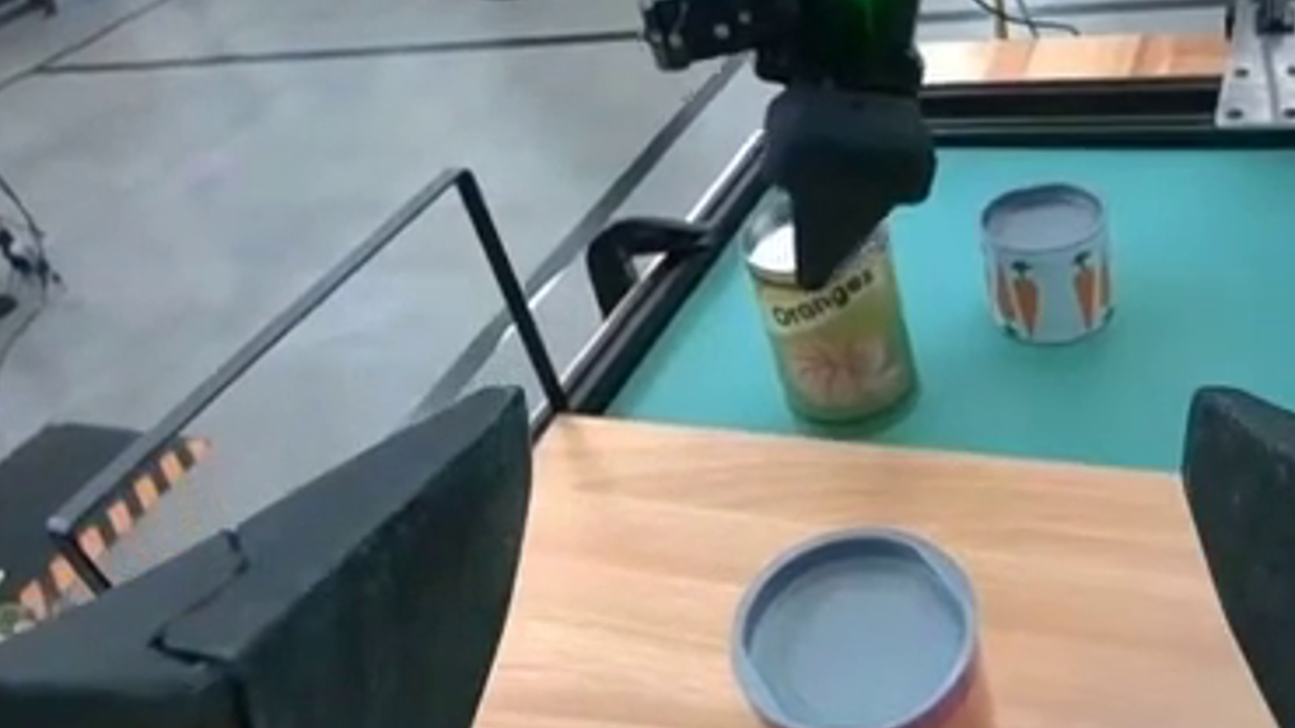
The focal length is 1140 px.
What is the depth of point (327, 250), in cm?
285.6
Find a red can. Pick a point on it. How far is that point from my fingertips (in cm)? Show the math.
Where the fingertips would meet: at (864, 436), depth ≈ 11.0 cm
Red can: at (852, 684), depth ≈ 29.0 cm
Forward = object depth - fingertip depth = 29.0 - 11.0 = 18.0 cm
Right of the fingertips ≈ 1.4 cm
Down from the fingertips ≈ 9.5 cm
Distance = √(forward² + right² + down²) = √(18.0² + 1.4² + 9.5²) = 20.4 cm
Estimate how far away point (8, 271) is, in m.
3.11
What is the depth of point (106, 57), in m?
4.72
